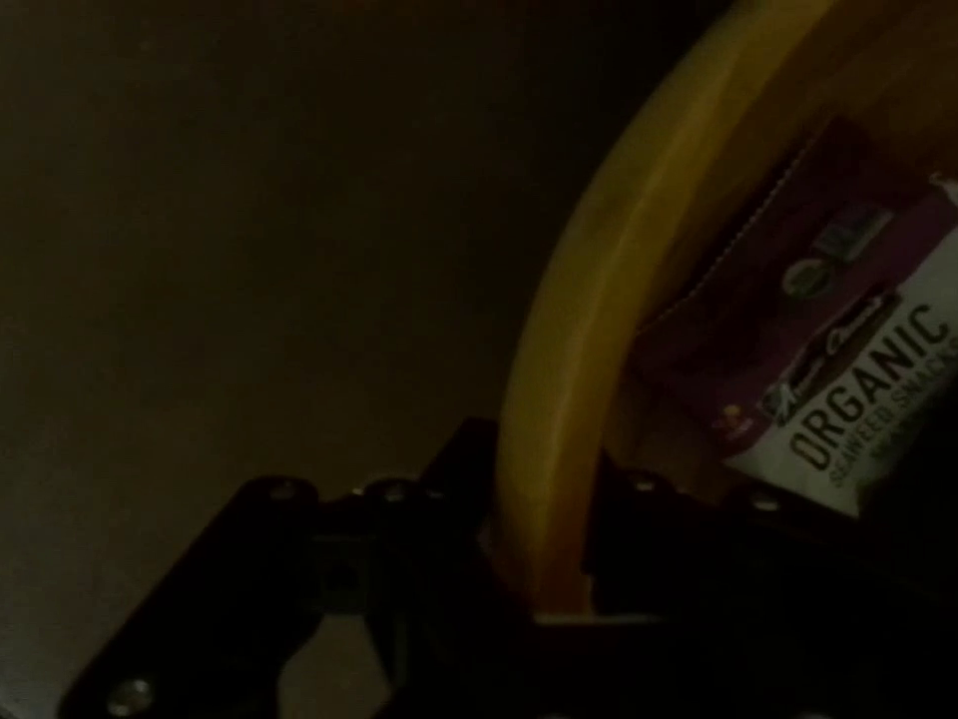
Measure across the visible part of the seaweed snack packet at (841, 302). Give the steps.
Physical span ≈ 8.8 cm
Opposite edges: (723, 455), (938, 177)
Span in the image = √((938 - 723)² + (455 - 177)²) = 351 px
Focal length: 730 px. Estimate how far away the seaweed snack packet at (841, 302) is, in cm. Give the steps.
Distance from the camera = focal length × physical span / span in the image = 730 × 8.8 / 351 = 18.3 cm
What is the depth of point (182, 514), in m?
0.25
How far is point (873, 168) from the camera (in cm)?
18.8
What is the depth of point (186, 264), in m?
0.25
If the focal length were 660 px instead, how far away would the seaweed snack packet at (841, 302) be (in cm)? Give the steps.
Distance from the camera = focal length × physical span / span in the image = 660 × 8.8 / 351 = 16.5 cm
